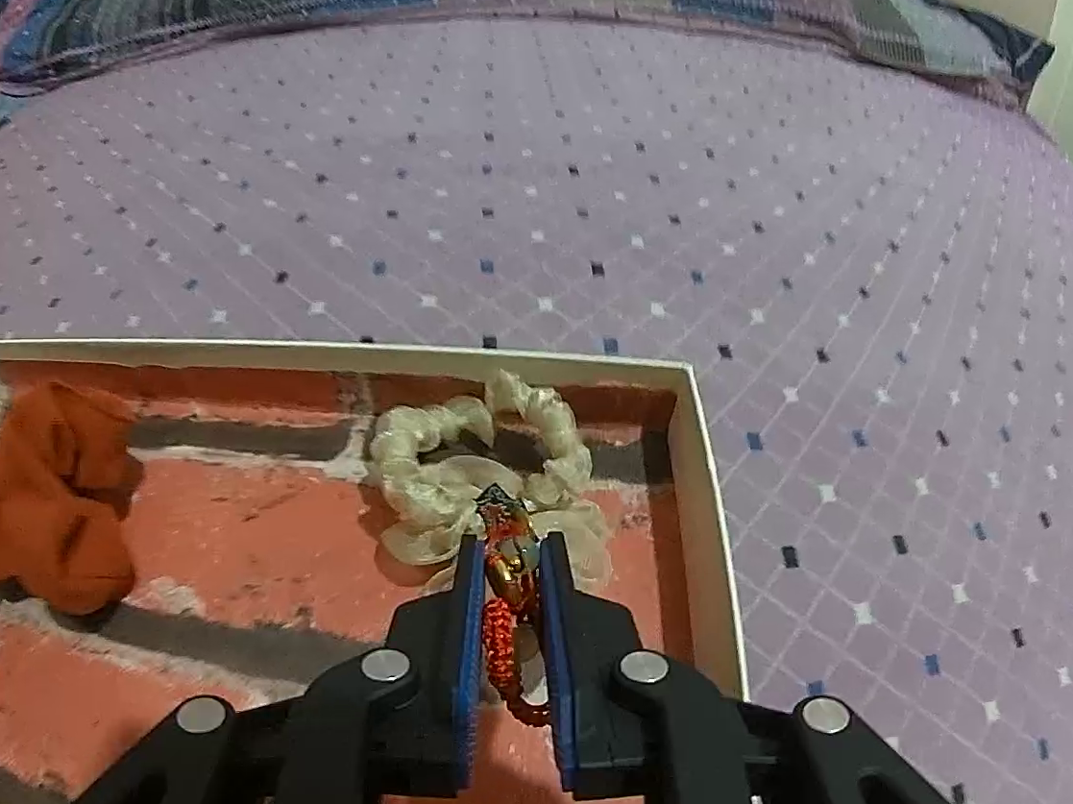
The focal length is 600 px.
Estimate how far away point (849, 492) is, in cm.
20.7
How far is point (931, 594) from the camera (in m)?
0.176
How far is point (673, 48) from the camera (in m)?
0.595
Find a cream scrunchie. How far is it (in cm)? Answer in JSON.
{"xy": [432, 499], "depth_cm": 17.1}
